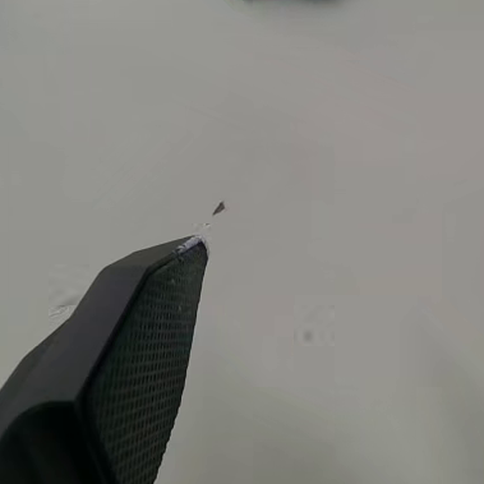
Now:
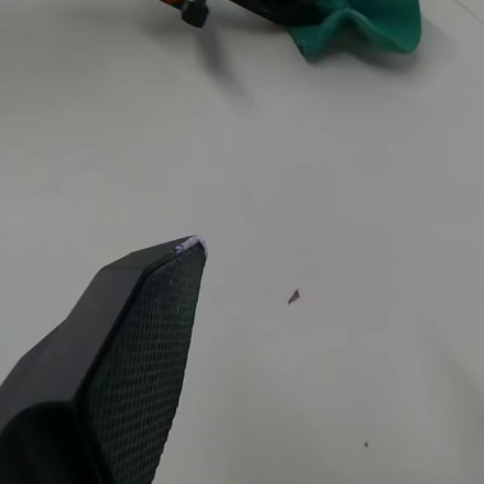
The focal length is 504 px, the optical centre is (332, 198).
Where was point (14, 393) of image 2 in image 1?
on the gripper
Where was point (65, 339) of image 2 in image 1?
on the gripper
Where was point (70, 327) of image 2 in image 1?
on the gripper
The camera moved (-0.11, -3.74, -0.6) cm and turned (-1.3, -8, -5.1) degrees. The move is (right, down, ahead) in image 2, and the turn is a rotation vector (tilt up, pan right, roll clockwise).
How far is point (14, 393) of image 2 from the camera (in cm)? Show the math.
Match in image 1: it moves with the camera, so can't triangulate
Estimated depth ≈ 5.8 cm
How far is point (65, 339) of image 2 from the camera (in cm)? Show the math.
Match in image 1: it moves with the camera, so can't triangulate
Estimated depth ≈ 6.3 cm
